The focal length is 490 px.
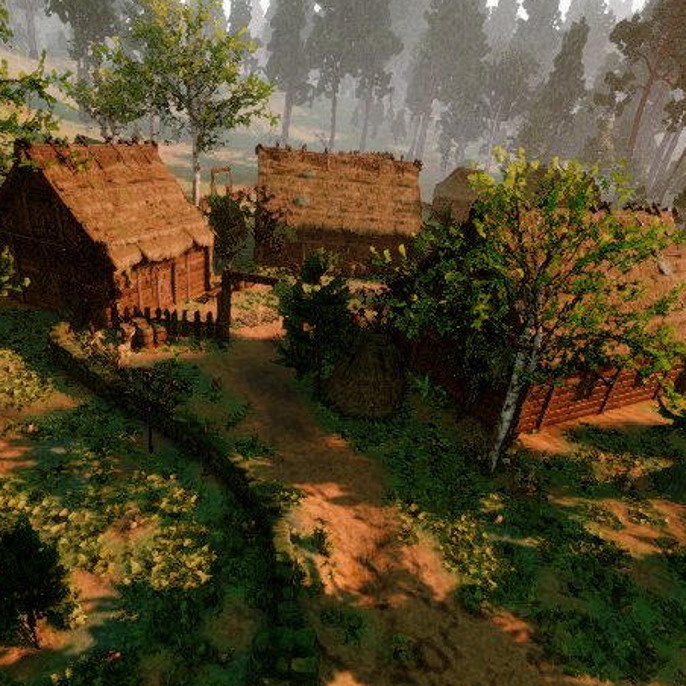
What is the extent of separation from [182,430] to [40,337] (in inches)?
427

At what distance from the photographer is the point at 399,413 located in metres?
20.0

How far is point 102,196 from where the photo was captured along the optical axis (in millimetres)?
23890

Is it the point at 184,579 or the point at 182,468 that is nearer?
the point at 184,579

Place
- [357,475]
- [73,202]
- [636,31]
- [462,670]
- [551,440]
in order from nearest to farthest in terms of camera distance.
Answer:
[462,670]
[357,475]
[551,440]
[73,202]
[636,31]

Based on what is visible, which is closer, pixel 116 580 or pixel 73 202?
pixel 116 580

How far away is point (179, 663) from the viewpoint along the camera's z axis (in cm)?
976

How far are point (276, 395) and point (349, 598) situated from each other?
30.9ft

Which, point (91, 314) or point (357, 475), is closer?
point (357, 475)

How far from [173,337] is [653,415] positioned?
22677mm

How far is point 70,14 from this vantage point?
7494 cm

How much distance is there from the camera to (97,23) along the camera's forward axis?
76.1m

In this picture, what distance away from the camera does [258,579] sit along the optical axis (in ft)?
39.0

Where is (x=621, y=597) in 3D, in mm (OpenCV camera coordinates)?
(7357, 6768, 12753)

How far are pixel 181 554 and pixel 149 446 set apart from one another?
474 cm

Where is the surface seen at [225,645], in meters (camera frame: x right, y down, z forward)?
(-2.63, 6.77, 10.24)

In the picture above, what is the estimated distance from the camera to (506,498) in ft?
52.6

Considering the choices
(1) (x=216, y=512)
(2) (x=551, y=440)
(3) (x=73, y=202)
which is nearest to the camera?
(1) (x=216, y=512)

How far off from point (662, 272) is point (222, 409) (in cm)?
2001

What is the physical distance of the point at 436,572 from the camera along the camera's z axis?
12.9 meters

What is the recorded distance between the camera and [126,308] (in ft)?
76.0

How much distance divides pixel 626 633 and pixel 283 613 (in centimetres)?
864

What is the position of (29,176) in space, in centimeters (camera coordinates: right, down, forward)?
(-1467, -769, 2265)
